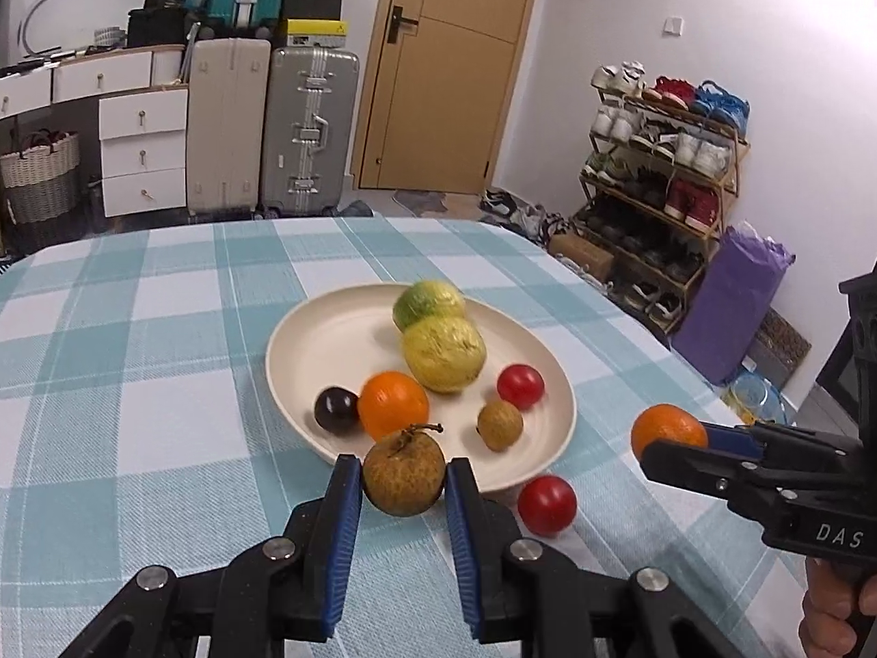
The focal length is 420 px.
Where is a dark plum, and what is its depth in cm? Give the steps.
Position in the image: (336, 409)
Edges: (315, 403), (359, 417)
Size in the image = √((359 - 315)² + (417 - 403)²) = 46 px
True size ≈ 2.5 cm
Distance = focal length · true size / size in the image = 420 · 2.5 / 46 = 22.8 cm
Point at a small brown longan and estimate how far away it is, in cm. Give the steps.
Position in the image: (500, 424)
Edges: (482, 441), (516, 408)
Size in the image = √((516 - 482)² + (441 - 408)²) = 47 px
True size ≈ 2.7 cm
Distance = focal length · true size / size in the image = 420 · 2.7 / 47 = 24.1 cm
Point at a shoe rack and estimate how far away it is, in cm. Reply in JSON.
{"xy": [661, 169], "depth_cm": 138.4}
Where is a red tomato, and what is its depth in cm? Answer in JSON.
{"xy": [521, 386], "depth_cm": 26.3}
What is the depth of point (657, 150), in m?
1.235
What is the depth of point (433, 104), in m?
2.050
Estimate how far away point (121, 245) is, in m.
0.377
